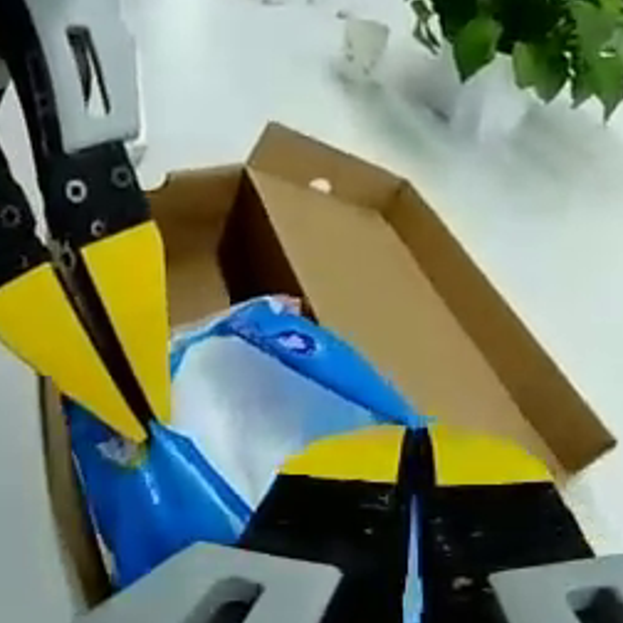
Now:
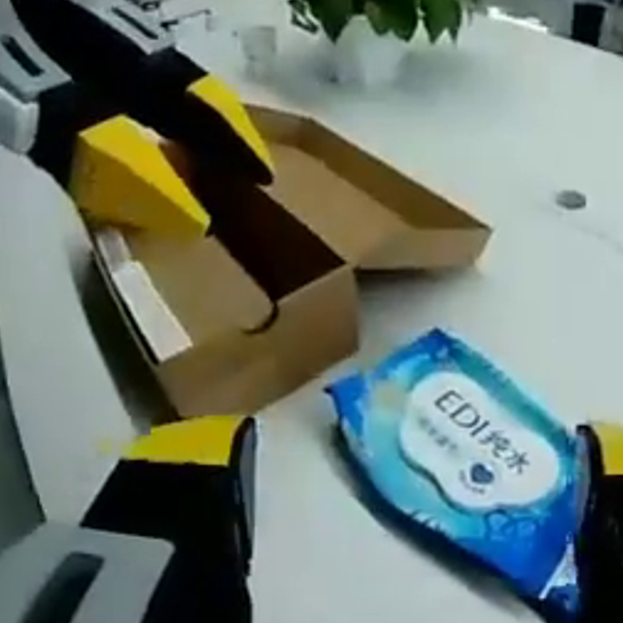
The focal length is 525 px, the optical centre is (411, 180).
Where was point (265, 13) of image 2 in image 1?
[382, 8]
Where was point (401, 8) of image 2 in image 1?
[551, 60]
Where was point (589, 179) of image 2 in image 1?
out of view
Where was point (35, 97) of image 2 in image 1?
moved
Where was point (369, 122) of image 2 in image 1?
[476, 192]
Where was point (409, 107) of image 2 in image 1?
[527, 184]
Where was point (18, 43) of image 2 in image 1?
moved
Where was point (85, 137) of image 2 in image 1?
moved
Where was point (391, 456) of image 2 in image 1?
out of view
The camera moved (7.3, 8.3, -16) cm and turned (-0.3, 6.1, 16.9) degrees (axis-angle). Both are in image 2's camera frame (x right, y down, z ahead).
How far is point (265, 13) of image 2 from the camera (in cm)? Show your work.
In image 1: (382, 8)
Lens distortion: too large to triangulate
Depth by eye ≈ 135.7 cm
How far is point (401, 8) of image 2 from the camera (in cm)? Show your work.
In image 1: (551, 60)
Lens distortion: too large to triangulate
Depth by eye ≈ 76.7 cm
